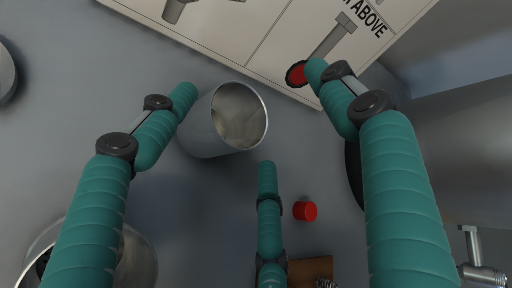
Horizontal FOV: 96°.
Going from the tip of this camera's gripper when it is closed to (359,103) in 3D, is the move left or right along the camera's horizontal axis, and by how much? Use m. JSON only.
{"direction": "right", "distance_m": 0.037}

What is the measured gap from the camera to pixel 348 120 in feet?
0.282

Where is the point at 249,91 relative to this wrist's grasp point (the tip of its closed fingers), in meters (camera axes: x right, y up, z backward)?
(-0.006, 0.029, -0.039)

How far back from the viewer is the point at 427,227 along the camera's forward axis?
0.047 metres

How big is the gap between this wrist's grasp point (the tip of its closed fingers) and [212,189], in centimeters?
10.8

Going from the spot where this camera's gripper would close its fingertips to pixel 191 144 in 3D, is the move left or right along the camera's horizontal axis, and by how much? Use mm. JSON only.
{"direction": "left", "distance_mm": 58}

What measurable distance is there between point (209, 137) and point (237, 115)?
0.062 metres

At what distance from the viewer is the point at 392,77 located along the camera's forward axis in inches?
24.55

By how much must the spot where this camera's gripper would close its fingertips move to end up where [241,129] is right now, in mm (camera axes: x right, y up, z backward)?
(-15, -2, -70)

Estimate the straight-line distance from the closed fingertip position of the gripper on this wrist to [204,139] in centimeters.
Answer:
5.0

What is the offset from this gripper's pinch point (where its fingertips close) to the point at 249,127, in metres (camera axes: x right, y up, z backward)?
(-0.006, -0.001, -0.060)

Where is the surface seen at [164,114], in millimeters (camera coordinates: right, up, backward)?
(-47, 15, -120)

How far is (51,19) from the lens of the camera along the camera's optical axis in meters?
0.176

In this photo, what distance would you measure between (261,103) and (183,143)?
8.3 cm

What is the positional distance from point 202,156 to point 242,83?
0.081m

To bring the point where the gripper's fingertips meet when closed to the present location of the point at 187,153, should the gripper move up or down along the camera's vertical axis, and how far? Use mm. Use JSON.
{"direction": "down", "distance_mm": 26}

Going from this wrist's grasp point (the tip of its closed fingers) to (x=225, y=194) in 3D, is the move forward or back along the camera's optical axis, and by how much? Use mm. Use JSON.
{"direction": "forward", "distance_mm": 83}

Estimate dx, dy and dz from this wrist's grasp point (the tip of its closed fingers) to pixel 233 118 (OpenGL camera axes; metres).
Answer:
(-0.024, 0.010, -0.078)

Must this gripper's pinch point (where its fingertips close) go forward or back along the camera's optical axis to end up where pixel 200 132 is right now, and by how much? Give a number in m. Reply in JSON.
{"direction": "forward", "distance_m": 0.023}

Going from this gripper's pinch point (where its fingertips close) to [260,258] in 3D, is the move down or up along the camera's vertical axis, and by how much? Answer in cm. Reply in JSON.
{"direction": "down", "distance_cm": 8.4}
